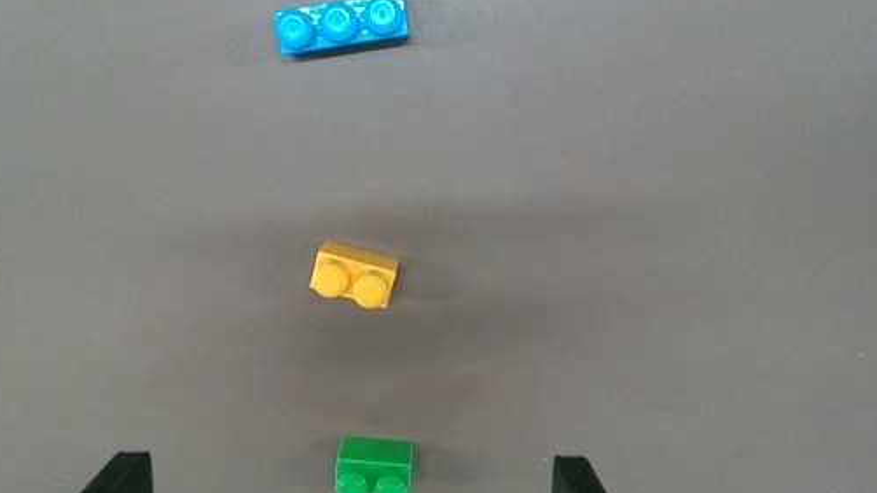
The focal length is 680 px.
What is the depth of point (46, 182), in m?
0.554
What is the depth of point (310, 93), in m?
0.532
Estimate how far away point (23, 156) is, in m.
0.550
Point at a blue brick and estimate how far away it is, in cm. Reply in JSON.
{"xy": [343, 23], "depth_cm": 47.3}
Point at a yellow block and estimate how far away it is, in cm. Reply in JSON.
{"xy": [355, 278], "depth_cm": 51.7}
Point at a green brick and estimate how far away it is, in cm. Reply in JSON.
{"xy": [372, 471], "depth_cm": 55.7}
